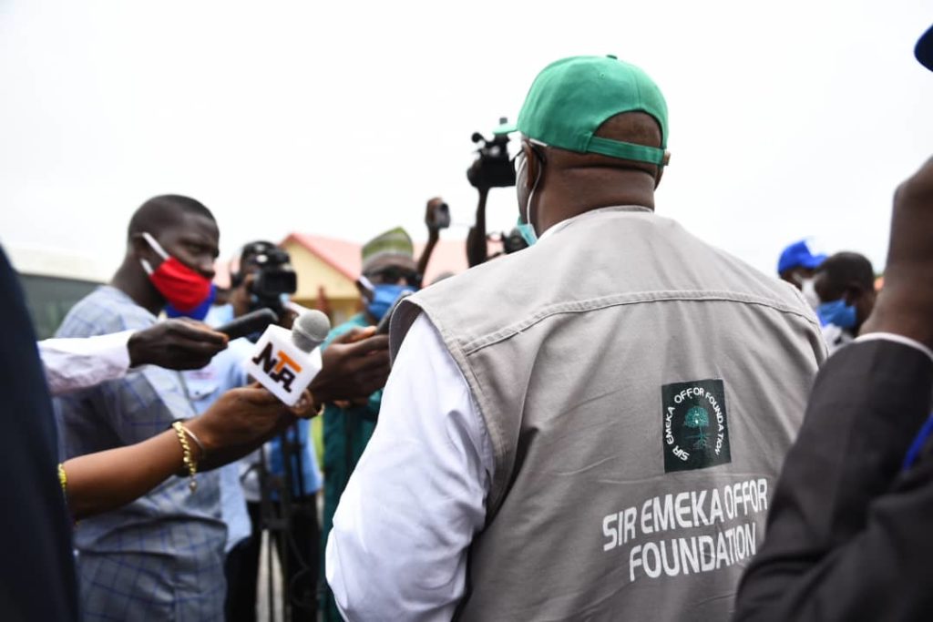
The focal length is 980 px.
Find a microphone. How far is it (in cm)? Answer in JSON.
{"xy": [289, 356], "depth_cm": 133.3}
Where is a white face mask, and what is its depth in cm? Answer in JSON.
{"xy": [531, 195], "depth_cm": 116.9}
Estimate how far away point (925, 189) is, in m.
0.730
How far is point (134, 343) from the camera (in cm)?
153.0
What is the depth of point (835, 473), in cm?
72.4
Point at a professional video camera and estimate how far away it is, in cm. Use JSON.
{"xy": [267, 274], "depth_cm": 247.2}
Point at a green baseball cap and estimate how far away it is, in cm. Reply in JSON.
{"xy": [590, 106], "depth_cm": 109.6}
